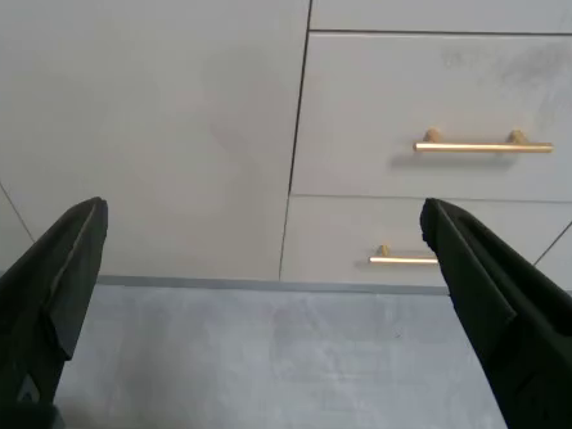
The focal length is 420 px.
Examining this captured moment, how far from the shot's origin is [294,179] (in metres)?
0.582

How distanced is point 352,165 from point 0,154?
467mm

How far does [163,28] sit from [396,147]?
30.9 centimetres

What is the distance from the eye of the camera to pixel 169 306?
0.743 m

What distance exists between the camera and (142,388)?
65.5 cm

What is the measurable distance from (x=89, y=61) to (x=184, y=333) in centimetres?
47.1

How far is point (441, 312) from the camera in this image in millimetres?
794

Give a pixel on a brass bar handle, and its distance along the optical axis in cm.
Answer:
(485, 145), 53.0 cm

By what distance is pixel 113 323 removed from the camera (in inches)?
28.17

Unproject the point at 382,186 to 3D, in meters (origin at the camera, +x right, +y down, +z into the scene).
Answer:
(0.131, -0.038, 0.608)

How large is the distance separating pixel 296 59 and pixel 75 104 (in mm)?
257

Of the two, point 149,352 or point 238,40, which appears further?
point 149,352

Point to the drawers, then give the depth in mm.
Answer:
(444,104), 498 mm

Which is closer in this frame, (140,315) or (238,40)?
(238,40)

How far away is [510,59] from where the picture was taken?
462mm

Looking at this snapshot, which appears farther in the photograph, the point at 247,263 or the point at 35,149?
the point at 247,263

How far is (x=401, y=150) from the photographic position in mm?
551

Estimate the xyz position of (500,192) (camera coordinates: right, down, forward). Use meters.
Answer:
(0.302, -0.032, 0.640)

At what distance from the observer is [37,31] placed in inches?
15.36
